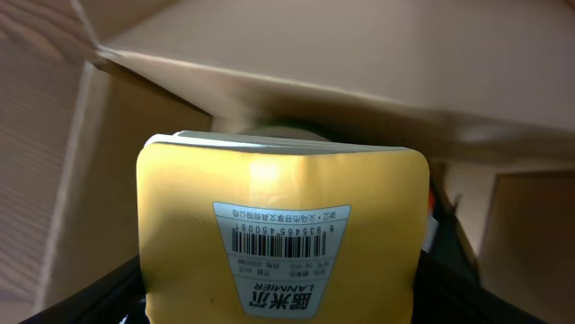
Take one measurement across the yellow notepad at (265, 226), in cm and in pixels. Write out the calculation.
True span ≈ 7.6 cm
Edge pixels: (139, 227), (425, 226)
Span in the image = √((425 − 139)² + (227 − 226)²) = 286 px
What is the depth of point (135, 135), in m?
0.15
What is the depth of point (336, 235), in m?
0.07
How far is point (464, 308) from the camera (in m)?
0.07
